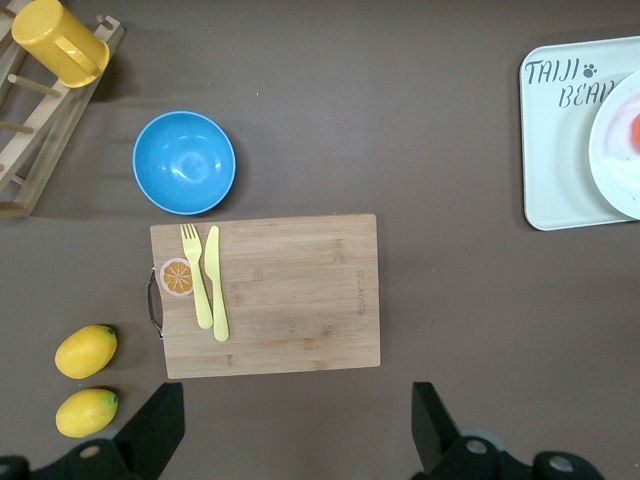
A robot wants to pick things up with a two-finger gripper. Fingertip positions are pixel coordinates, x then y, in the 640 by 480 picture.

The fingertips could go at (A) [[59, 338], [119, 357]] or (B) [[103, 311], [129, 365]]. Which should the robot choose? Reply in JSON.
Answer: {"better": "A", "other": "slips"}

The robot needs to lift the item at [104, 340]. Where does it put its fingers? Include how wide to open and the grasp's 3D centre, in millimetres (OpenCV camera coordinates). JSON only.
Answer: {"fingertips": [[71, 326], [109, 371]], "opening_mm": 85, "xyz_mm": [-340, 154, 563]}

